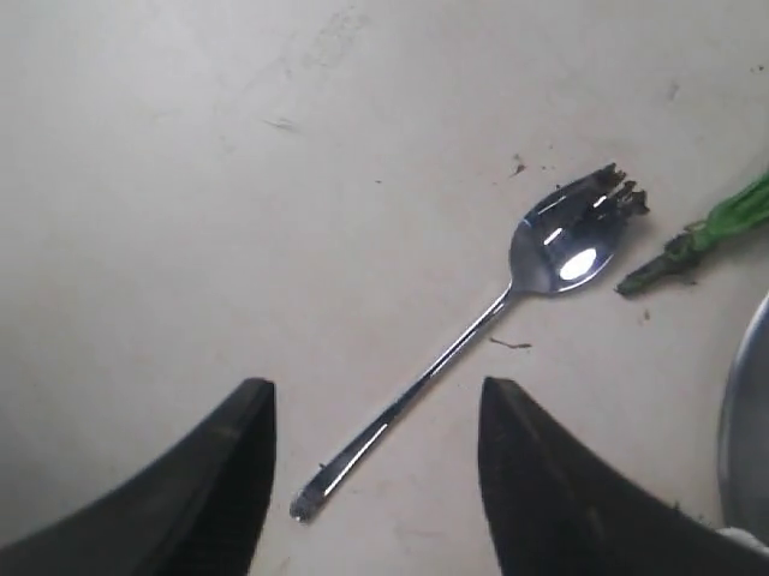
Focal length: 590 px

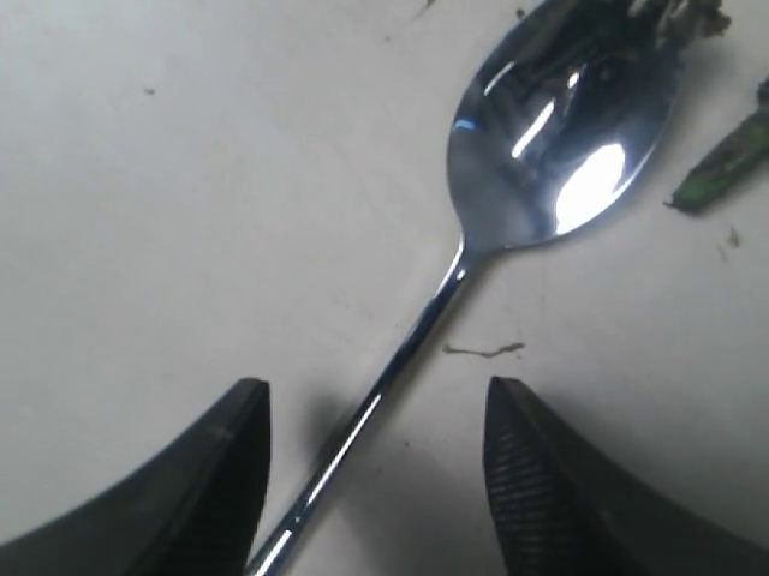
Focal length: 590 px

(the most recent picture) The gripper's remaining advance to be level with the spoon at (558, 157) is 21 mm.
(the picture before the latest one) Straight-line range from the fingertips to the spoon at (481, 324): 154 mm.
